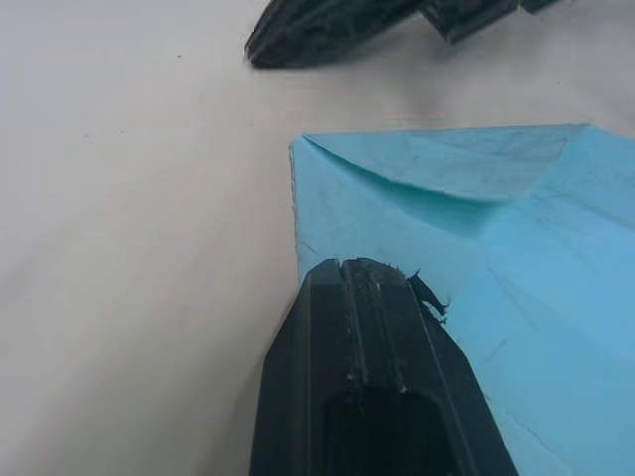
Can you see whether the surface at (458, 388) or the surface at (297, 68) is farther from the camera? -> the surface at (297, 68)
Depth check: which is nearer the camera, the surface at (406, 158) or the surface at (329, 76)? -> the surface at (406, 158)
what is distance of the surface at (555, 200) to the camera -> 11.6 centimetres
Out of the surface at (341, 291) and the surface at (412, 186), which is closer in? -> the surface at (341, 291)
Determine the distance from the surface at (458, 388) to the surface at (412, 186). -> 6.7 centimetres
